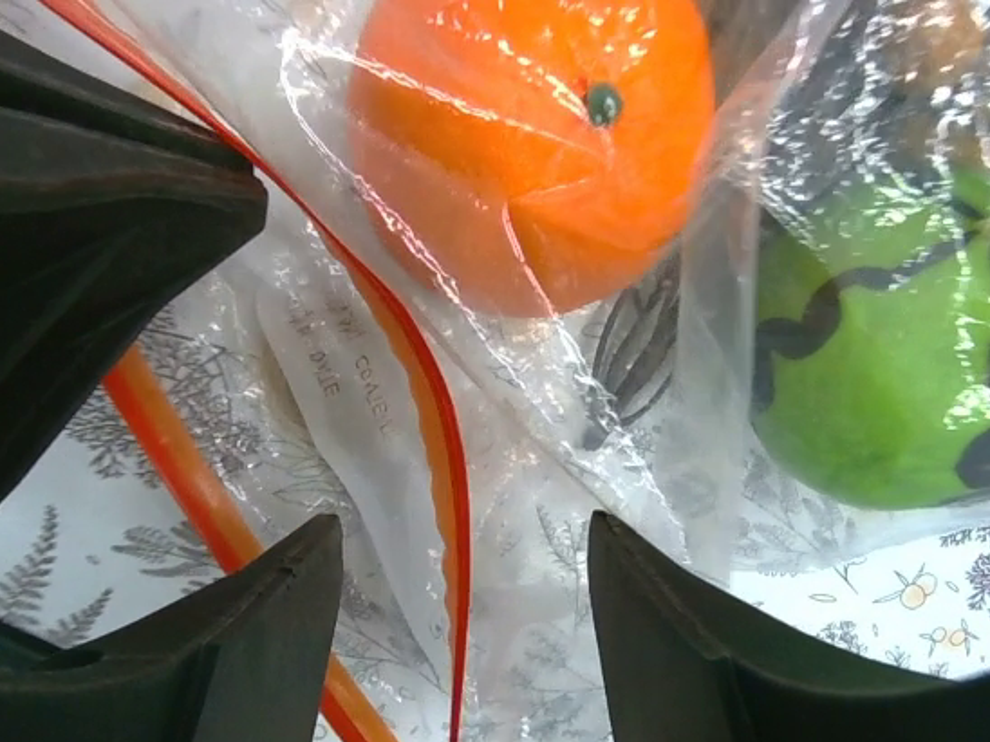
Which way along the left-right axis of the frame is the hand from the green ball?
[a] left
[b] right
a
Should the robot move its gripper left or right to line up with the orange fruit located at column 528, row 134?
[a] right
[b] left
a
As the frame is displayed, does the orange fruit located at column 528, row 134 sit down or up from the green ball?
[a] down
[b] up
b
